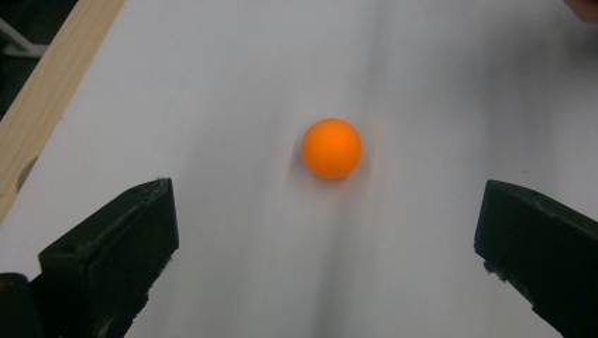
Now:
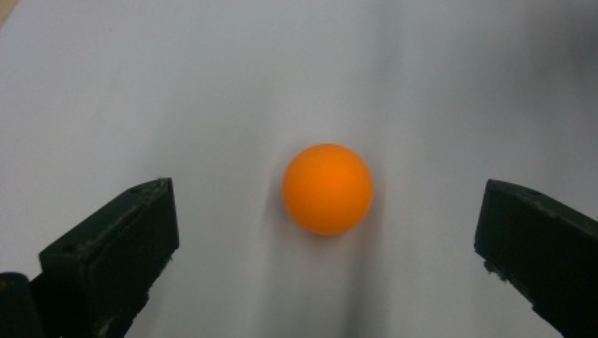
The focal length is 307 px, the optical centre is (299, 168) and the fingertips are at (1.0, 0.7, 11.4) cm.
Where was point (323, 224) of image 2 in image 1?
[327, 172]
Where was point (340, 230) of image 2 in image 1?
[339, 175]
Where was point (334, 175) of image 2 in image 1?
[335, 141]
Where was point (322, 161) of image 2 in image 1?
[327, 129]
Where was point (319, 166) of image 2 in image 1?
[325, 132]
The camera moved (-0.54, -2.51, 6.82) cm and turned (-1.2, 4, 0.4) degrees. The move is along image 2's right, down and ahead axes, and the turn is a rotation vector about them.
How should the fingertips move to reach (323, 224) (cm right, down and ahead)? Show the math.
Match in image 1: (327, 172)
Lens distortion: small
Without the rotation = (327, 172) rotated by (1.2, -4, -0.4) degrees = (305, 165)
Disparity in y = 165 − 224 = -59 px
Pixels from centre = 165 − 168 = -3 px
Depth = (focal length × move down − pixels from centre × move ahead) / disparity = (307 × (-2.51) − (-3) × 6.82) / (-59) = (-770.57 − (-20.46)) / (-59) = -750.11 / (-59) = 12.7 cm
Right of the camera = (x − centre x) × depth / focal length = (323 − 299) × 12.7 / 307 = 1.0 cm
Down from the camera = (y − centre y) × depth / focal length = (224 − 168) × 12.7 / 307 = 2.3 cm
From the fingertips = (right, down, depth) − fingertips = (1.0, 2.3, 12.7) − (1.0, 0.7, 11.4) = (0.0, 1.6, 1.3) cm
Would closing now pinch that exact spot? no
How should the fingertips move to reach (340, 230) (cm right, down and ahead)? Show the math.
Match in image 1: (339, 175)
Lens distortion: small
Without the rotation = (339, 175) rotated by (1.2, -4, -0.4) degrees = (317, 168)
Disparity in y = 168 − 230 = -62 px
Pixels from centre = 168 − 168 = 0 px
Depth = (focal length × move down − pixels from centre × move ahead) / disparity = (307 × (-2.51) − 0 × 6.82) / (-62) = (-770.57 − 0) / (-62) = -770.57 / (-62) = 12.4 cm
Right of the camera = (x − centre x) × depth / focal length = (340 − 299) × 12.4 / 307 = 1.7 cm
Down from the camera = (y − centre y) × depth / focal length = (230 − 168) × 12.4 / 307 = 2.5 cm
From the fingertips = (right, down, depth) − fingertips = (1.7, 2.5, 12.4) − (1.0, 0.7, 11.4) = (0.7, 1.8, 1.0) cm
Would closing now pinch that exact spot? no
